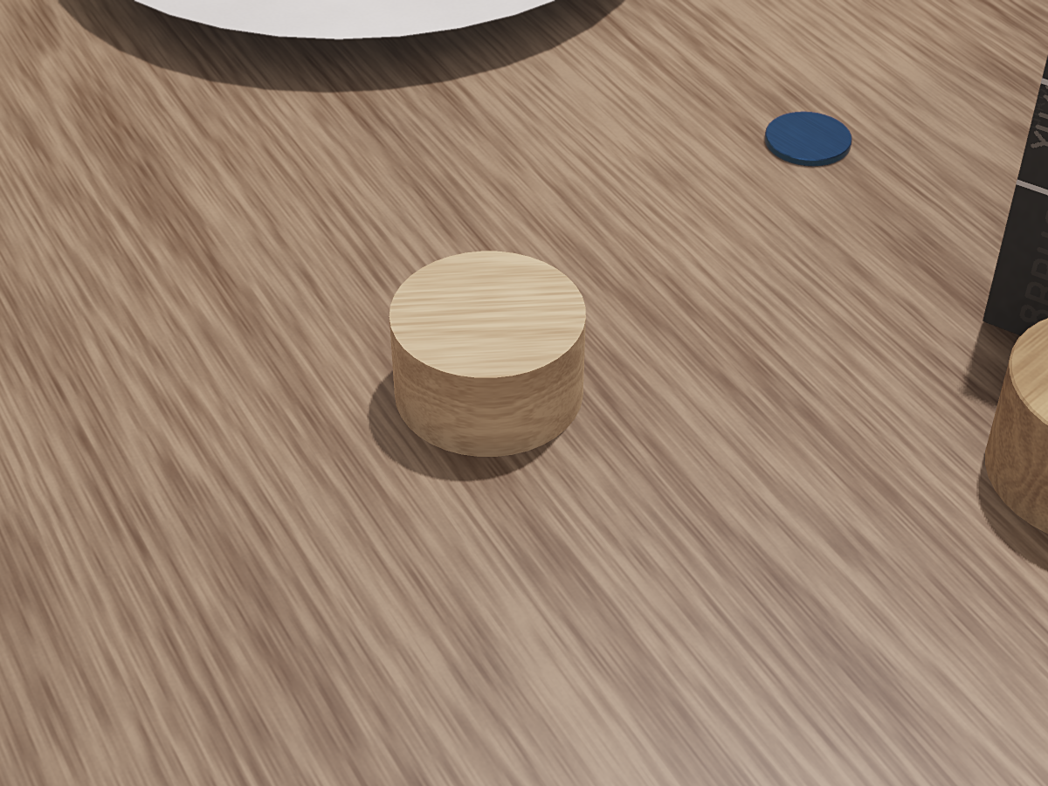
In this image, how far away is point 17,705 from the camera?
0.948 ft

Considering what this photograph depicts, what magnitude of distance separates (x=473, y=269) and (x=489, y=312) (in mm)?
14

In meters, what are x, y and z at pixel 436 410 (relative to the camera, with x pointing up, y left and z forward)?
(-0.003, 0.017, 0.328)

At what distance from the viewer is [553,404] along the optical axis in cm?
33.0

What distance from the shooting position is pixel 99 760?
11.06 inches

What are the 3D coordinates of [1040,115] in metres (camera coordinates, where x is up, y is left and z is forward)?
(0.054, -0.100, 0.326)

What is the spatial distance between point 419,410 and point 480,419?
1.4 centimetres

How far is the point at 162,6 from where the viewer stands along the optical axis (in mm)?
433

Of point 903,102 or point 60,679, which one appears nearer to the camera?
point 60,679

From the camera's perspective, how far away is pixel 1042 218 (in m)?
0.339

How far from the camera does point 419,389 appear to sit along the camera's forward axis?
32.8cm

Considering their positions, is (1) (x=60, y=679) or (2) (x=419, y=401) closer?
(1) (x=60, y=679)

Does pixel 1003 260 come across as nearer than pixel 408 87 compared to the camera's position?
Yes

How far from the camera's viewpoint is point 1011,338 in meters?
0.360

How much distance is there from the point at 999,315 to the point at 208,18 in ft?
0.686

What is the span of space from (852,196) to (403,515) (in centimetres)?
14.3

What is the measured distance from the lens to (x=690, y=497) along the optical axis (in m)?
0.325
